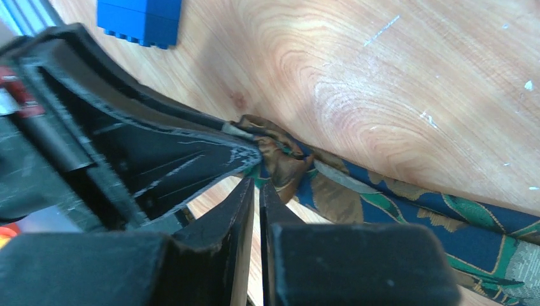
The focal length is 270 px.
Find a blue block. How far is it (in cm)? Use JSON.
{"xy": [149, 30], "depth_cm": 20.4}
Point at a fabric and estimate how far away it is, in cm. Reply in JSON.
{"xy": [488, 236], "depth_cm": 13.1}
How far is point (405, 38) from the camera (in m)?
0.143
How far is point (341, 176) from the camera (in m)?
0.167
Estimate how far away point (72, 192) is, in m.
0.121
